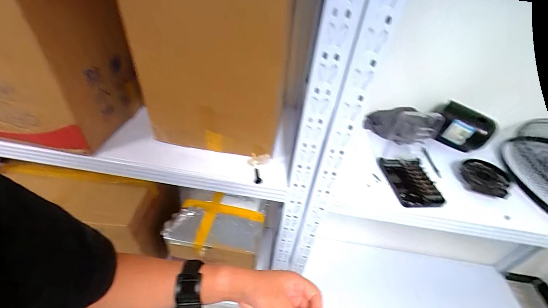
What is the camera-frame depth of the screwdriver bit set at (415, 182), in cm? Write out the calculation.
Opposite edges: (377, 159), (445, 202)
Physical size parallel to the image plane ≈ 20.8 cm
Apparent size = √((445 − 377)² + (202 − 159)²) = 80 px
Focal length ≈ 250 px
Distance from the camera = focal length × physical size ÷ apparent size = 250 × 20.8 ÷ 80 = 65.0 cm
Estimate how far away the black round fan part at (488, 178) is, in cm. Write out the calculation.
Opposite edges: (458, 168), (510, 185)
Physical size parallel to the image plane ≈ 14.8 cm
Apparent size = √((510 − 458)² + (185 − 168)²) = 55 px
Distance from the camera = focal length × physical size ÷ apparent size = 250 × 14.8 ÷ 55 = 67.3 cm
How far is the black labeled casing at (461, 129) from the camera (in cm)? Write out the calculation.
Opposite edges: (433, 109), (492, 136)
Physical size parallel to the image plane ≈ 20.4 cm
Apparent size = √((492 − 433)² + (136 − 109)²) = 65 px
Distance from the camera = focal length × physical size ÷ apparent size = 250 × 20.4 ÷ 65 = 78.5 cm
